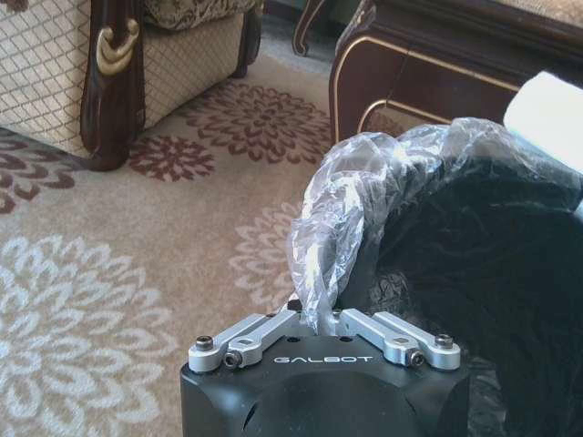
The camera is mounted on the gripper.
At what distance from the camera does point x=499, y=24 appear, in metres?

Approximately 0.553 metres.

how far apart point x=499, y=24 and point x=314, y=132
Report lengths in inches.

Looks like 29.0 inches.

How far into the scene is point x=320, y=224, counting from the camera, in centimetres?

Depth: 18.6 centimetres.

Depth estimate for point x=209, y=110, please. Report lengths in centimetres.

Close to 117.6 centimetres.

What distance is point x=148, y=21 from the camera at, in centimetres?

Close to 76.9 centimetres.

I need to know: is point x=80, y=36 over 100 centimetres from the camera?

No.

